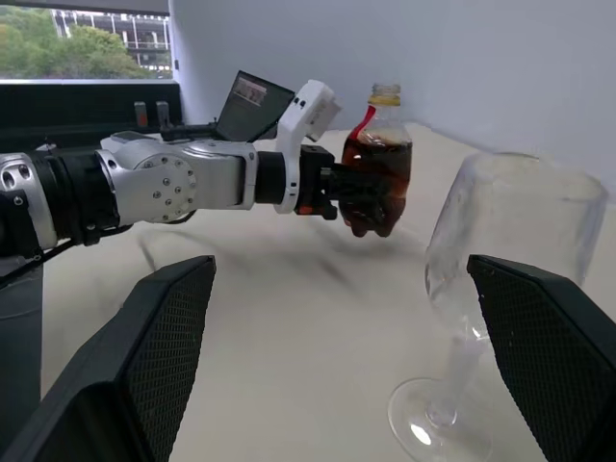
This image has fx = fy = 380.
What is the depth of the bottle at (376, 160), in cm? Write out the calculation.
Real size: about 6.5 cm
Opposite edges: (343, 158), (410, 163)
Size in the image = sqrt((410 - 343)^2 + (163 - 158)^2) = 67 px
Depth = focal length * real size / size in the image = 380 * 6.5 / 67 = 36.9 cm
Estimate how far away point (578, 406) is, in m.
0.063
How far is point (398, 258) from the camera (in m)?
0.390
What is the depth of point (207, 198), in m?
0.312
